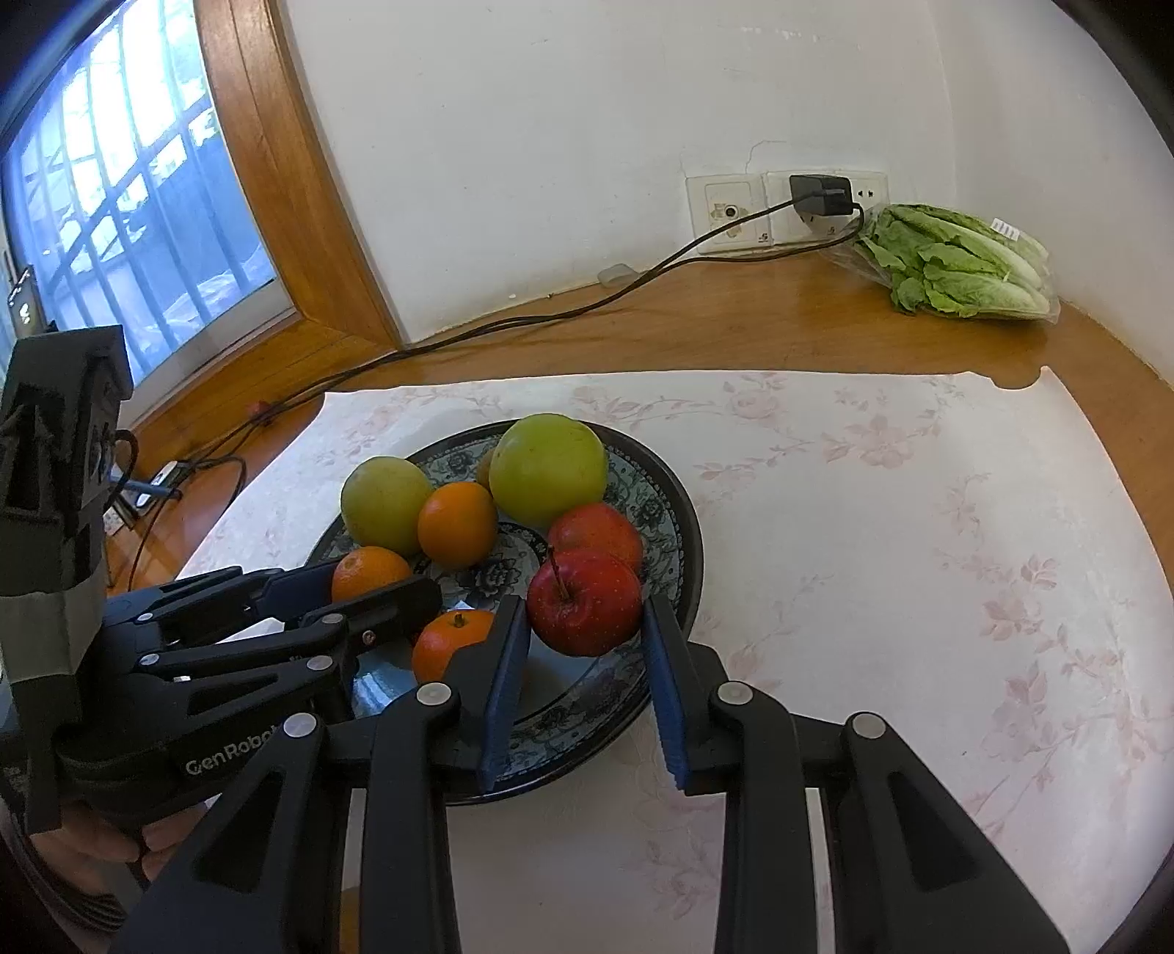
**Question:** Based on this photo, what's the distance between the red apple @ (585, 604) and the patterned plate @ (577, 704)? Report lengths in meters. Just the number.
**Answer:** 0.040

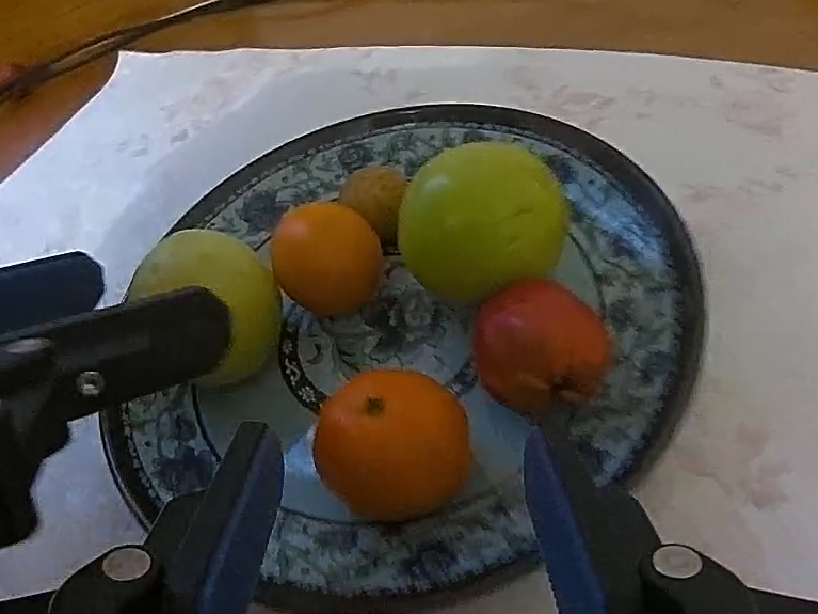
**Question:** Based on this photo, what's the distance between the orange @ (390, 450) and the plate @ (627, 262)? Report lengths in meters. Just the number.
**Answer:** 0.089

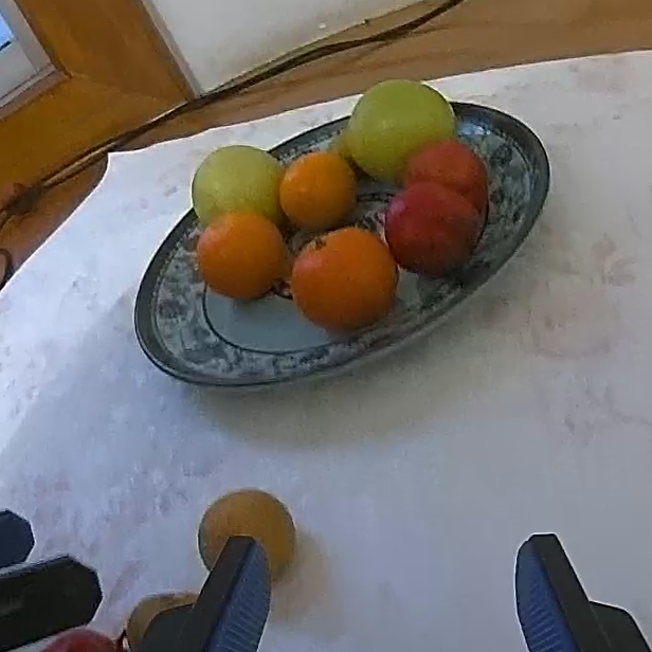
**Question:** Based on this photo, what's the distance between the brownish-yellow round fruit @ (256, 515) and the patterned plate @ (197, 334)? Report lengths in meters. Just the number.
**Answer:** 0.106

